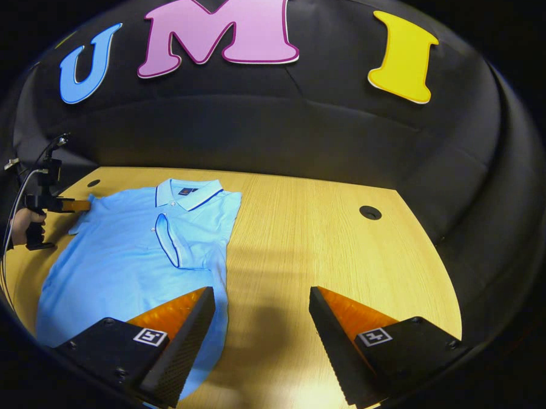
Need the farther of the point at x=353, y=263 and the point at x=393, y=182 from the camera. point at x=393, y=182
depth of the point at x=216, y=147
I need it in mm. Leave out the unit. 469
Can you tell if the point at x=290, y=157 is more than 1000 mm away from the camera? True or false? false
